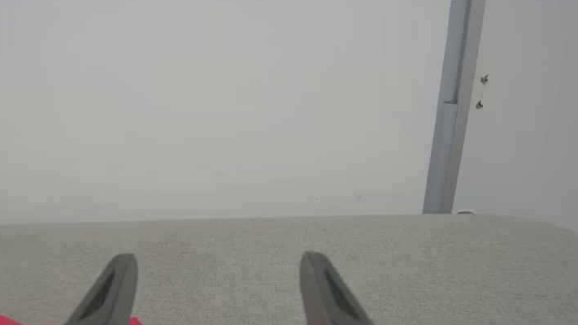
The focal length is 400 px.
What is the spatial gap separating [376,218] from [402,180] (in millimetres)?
203

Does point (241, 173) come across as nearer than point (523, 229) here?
No

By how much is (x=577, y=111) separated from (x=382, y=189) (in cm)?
31.8

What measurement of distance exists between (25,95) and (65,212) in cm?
21.6

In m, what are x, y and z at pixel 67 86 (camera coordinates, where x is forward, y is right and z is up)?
(0.594, -0.348, 0.123)

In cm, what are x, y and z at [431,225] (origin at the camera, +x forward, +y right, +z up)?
(48.0, 15.4, -7.2)

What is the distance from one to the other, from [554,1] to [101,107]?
0.682 m

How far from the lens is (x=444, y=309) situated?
33.5cm

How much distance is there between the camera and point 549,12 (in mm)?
658

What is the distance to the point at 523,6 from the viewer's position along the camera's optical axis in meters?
0.652

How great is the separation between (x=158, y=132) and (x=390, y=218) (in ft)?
1.219

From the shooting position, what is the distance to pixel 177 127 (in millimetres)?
632

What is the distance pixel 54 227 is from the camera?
473mm

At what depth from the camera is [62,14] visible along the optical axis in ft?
1.828

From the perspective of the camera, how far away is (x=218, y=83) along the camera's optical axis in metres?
0.613

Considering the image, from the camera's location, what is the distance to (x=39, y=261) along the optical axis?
38.8 centimetres

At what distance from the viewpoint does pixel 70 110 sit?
60.9 cm

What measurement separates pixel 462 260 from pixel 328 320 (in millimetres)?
365

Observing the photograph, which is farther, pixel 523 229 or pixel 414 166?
pixel 414 166

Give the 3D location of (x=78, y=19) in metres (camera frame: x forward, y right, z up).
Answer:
(0.562, -0.308, 0.213)
